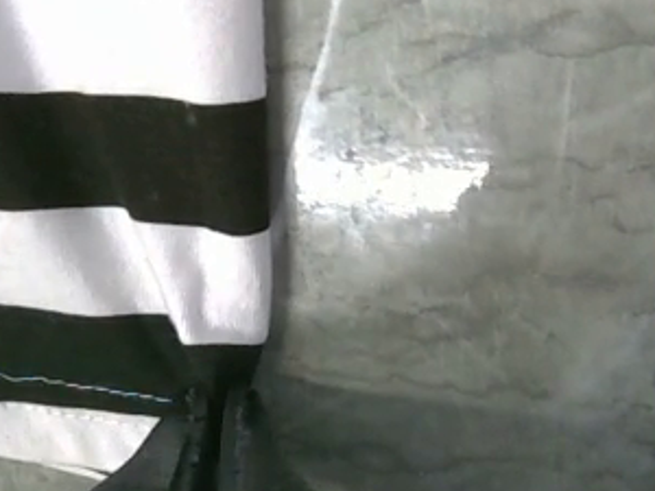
| point (536, 313) observed depth | 12.0 cm |
| point (53, 378) observed depth | 15.7 cm |
| point (206, 3) observed depth | 12.2 cm |
